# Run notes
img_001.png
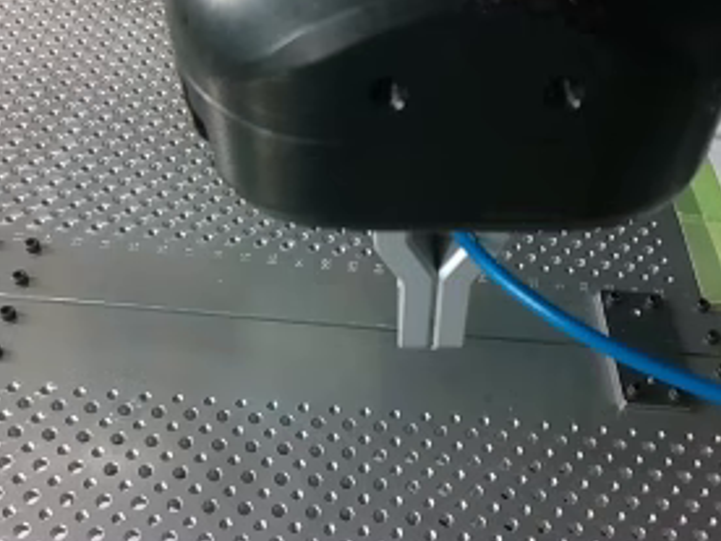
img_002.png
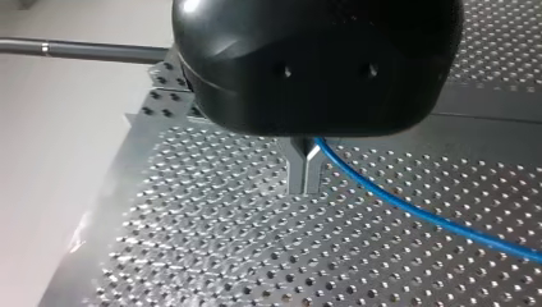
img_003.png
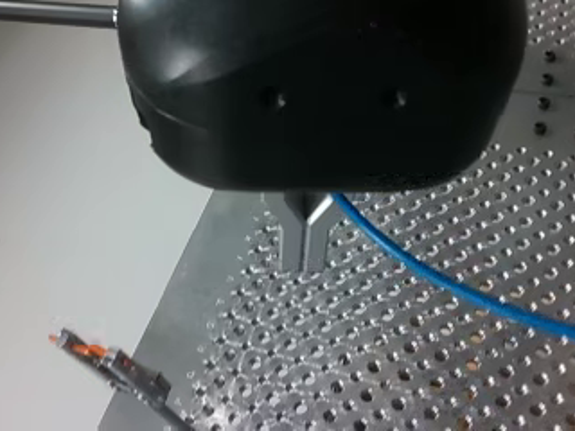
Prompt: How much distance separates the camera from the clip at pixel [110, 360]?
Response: 22.3 centimeters.

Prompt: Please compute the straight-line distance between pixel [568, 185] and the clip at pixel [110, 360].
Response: 36.4 centimeters.

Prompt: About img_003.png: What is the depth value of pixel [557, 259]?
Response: 39.5 centimeters.

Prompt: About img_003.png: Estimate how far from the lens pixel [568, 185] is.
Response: 42.9 centimeters.

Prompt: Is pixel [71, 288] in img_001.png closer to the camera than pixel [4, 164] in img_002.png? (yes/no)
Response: Yes.

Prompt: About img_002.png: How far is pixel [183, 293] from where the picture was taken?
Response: 39.4 centimeters.

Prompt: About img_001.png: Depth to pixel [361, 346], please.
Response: 54.7 centimeters.

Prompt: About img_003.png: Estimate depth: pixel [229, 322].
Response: 40.4 centimeters.

